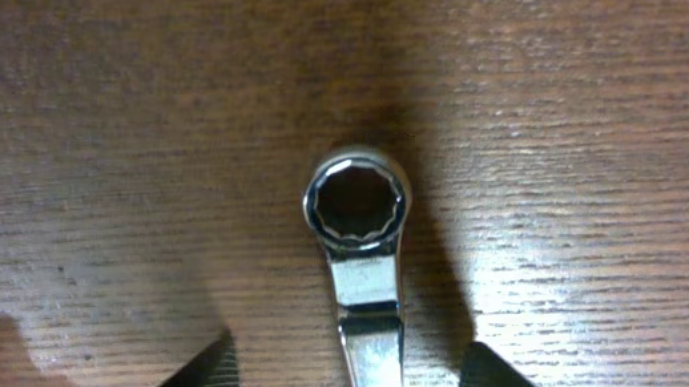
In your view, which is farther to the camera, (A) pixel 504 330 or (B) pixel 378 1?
(A) pixel 504 330

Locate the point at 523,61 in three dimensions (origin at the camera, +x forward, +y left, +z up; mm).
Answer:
(76, -31, 23)

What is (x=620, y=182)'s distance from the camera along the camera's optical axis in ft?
0.275

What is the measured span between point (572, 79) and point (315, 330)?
72 mm

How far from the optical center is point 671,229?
0.088 metres

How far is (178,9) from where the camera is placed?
7.2cm

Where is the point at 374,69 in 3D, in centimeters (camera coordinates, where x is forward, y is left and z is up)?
(7.6, -0.5, 2.2)

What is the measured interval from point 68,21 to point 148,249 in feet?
0.141

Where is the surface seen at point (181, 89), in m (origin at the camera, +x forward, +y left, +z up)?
(0.076, 0.029, 0.018)

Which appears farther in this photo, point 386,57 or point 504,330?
point 504,330

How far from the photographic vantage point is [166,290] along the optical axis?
0.091m

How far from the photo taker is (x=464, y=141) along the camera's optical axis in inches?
3.17

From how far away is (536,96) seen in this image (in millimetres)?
78

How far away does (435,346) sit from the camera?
0.318 ft

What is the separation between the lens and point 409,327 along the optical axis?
95 mm

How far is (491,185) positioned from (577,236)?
2.3 cm

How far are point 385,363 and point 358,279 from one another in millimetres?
19

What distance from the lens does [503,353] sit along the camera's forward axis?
0.098m

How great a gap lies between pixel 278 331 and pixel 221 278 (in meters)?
0.018

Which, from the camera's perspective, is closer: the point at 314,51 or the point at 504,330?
the point at 314,51

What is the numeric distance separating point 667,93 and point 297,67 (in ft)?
0.221
